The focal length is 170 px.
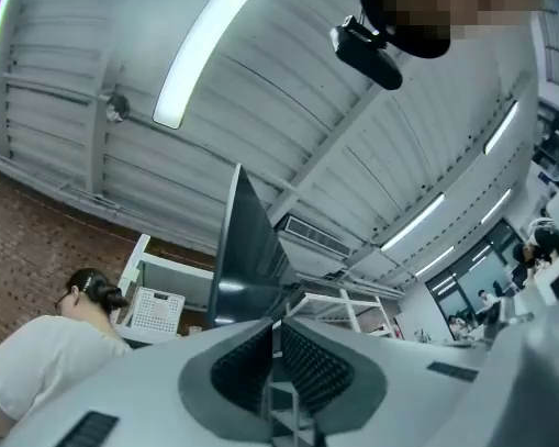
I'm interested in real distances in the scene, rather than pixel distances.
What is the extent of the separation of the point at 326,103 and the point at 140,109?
5.530 feet

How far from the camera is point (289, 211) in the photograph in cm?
211.1

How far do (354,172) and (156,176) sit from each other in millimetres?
2218

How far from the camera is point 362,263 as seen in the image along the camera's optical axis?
331.7cm

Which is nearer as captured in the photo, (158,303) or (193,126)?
(158,303)

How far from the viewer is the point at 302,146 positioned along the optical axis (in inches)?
62.36

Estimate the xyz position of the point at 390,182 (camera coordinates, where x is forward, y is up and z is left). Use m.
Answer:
(2.034, 0.574, -1.518)

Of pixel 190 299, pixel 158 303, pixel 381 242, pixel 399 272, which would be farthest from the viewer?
pixel 399 272

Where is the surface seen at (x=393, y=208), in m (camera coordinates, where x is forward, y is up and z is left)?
(2.356, 0.265, -1.808)

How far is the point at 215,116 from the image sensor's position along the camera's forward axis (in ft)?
4.15

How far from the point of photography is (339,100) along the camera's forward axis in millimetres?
1318

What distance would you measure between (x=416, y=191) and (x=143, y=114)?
11.676ft

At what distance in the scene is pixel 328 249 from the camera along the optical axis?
223.7cm

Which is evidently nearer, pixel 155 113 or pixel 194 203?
pixel 155 113

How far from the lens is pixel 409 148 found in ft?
5.63

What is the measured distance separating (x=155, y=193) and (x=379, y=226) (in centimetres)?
329.2

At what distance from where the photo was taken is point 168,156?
1397 millimetres

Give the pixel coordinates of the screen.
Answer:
[246,256]
